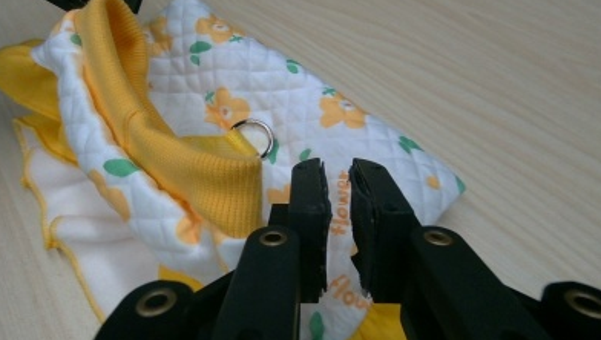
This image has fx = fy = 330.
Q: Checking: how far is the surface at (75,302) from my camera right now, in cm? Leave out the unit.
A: 16.1
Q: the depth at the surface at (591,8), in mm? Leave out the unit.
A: 248
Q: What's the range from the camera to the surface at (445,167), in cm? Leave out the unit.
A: 16.1
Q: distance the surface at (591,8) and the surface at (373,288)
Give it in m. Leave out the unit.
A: 0.311
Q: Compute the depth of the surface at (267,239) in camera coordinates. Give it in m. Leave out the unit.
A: 0.069
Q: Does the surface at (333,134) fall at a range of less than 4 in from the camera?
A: no
